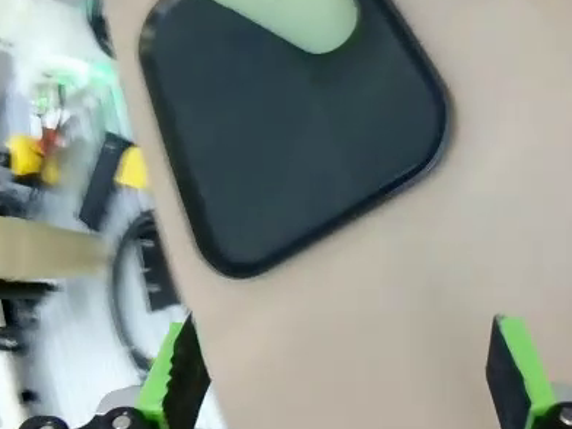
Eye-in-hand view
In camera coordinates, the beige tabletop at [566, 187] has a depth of 33.9 centimeters.
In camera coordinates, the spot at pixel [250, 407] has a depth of 45.8 centimeters.
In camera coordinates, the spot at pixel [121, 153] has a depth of 77.6 centimeters.
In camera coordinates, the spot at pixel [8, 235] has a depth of 63.3 centimeters.
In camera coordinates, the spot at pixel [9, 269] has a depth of 64.4 centimeters.
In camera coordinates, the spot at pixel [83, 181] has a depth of 83.9 centimeters.
